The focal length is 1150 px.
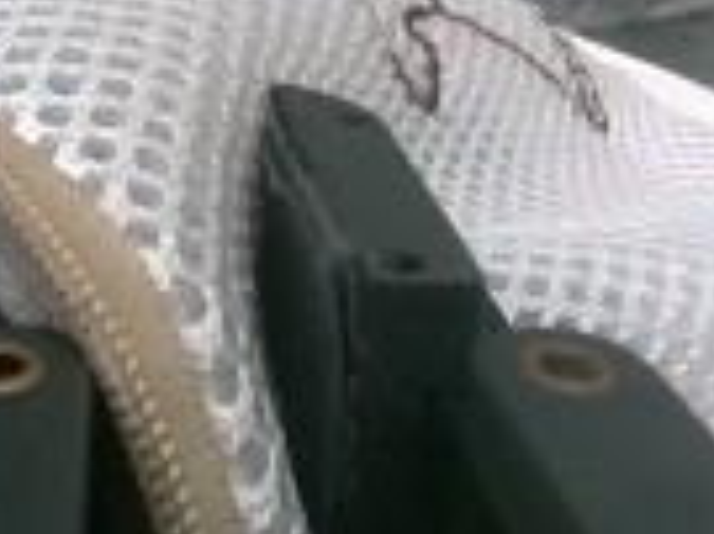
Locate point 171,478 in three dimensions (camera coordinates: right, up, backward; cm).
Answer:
(-1.2, -1.4, -7.7)

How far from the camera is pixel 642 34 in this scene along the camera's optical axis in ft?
5.014

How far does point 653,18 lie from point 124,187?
1537 millimetres

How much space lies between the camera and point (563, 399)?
0.074 meters

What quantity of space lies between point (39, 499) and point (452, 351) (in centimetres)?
3.1

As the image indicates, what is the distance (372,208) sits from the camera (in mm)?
88

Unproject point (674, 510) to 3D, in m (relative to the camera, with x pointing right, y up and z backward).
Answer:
(0.016, -0.012, -0.065)

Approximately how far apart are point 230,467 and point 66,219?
21mm

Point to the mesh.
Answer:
(584, 145)

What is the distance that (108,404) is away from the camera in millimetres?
78

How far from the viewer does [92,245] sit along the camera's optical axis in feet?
0.265

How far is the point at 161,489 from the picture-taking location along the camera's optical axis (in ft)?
0.252

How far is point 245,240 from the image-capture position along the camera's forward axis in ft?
0.311

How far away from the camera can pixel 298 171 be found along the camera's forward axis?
0.305 feet
